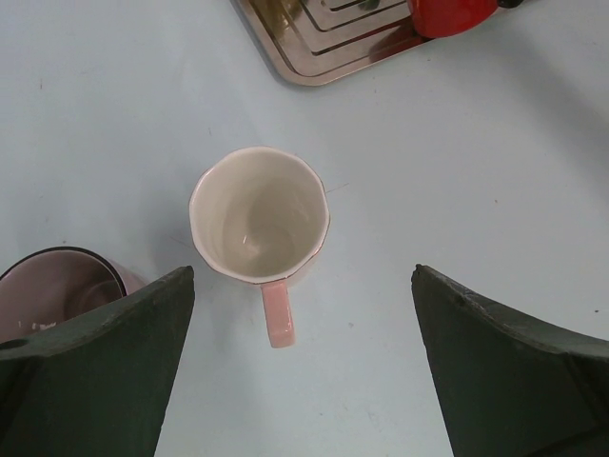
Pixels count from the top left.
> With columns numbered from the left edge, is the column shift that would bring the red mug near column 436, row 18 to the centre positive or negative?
negative
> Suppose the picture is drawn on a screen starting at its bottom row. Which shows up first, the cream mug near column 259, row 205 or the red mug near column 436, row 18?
the cream mug
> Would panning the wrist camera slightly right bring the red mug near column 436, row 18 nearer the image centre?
yes
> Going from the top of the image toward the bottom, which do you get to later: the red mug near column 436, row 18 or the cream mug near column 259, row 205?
the cream mug
